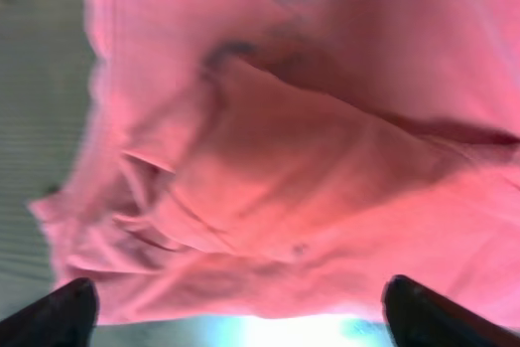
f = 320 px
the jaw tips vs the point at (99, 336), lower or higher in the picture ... Higher
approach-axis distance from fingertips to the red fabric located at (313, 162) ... 72 millimeters
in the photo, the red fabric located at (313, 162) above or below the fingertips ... Above
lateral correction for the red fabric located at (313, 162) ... Right
